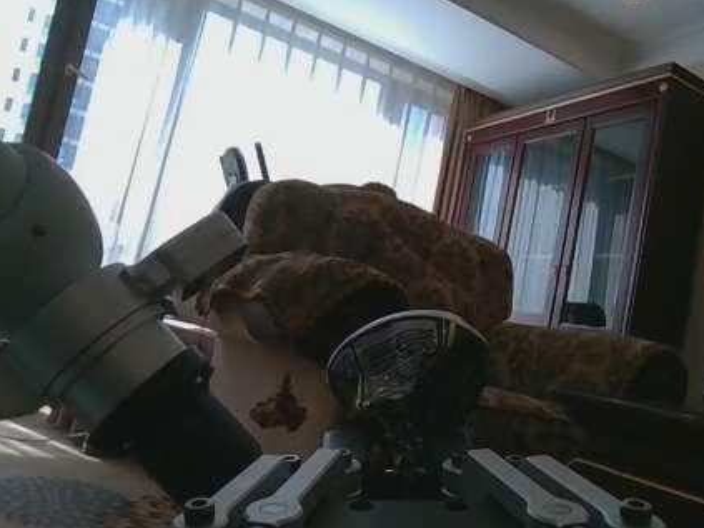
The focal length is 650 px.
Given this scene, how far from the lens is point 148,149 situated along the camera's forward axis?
355.0 cm

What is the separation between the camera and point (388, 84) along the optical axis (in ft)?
13.833

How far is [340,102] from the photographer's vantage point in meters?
4.065

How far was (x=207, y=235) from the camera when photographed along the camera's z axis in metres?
0.336

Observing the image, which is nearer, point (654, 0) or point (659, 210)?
point (659, 210)

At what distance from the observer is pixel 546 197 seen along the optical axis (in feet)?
12.055

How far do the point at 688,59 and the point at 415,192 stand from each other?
1.721 m

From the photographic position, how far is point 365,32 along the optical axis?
3938 mm

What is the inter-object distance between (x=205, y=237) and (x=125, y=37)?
140.05 inches

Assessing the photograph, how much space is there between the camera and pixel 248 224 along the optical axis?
6.236 ft

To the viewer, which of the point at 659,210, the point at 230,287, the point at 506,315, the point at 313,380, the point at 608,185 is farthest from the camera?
the point at 608,185

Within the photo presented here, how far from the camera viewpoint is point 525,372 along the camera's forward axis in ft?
6.315

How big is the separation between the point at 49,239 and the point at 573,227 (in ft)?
11.055

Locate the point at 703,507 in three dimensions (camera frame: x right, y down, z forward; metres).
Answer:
(0.444, 0.307, 0.795)

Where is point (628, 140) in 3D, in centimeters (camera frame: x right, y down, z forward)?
(138.2, -61.4, 325.1)

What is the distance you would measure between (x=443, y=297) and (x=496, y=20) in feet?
6.972

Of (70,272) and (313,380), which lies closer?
(70,272)

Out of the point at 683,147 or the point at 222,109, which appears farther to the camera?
the point at 222,109

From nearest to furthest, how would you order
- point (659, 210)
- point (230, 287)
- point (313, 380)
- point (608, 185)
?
point (313, 380) < point (230, 287) < point (659, 210) < point (608, 185)

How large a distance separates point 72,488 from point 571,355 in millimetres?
1380

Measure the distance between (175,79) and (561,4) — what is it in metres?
2.151

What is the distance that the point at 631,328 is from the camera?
9.551 ft

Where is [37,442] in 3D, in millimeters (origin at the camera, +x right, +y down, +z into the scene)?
(-979, 556, 2004)
